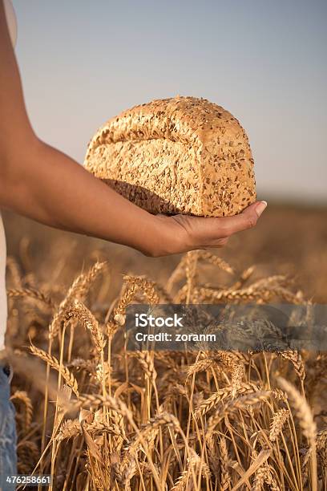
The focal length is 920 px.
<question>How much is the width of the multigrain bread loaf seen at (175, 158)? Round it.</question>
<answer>14 cm</answer>
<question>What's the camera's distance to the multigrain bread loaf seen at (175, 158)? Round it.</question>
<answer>113 cm</answer>
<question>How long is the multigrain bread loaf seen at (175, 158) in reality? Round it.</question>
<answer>20 cm</answer>
